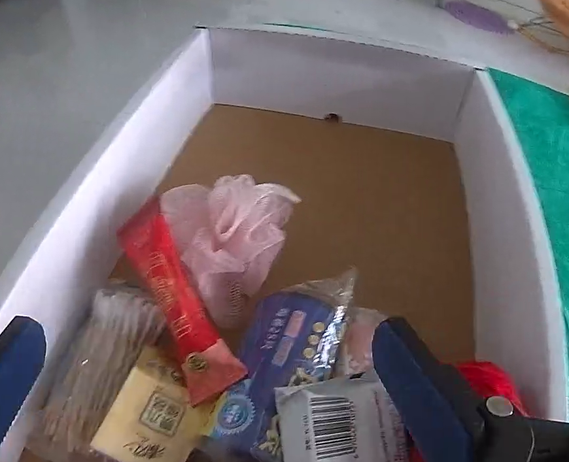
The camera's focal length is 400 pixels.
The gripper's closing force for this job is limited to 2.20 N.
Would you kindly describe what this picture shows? It shows an open box with white sides and a brown bottom, holding a pink mesh puff, a bundle of thin white sticks and several small packets, with dark gripper parts at the edges of the view.
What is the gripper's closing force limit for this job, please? It is 2.20 N.
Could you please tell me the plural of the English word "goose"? The plural is "geese".
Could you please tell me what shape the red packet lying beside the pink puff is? It is a long, narrow rectangle.
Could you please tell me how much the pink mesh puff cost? I'm sorry, but the photo can't show what the pink mesh puff cost.
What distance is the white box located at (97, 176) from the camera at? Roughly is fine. 11 inches.
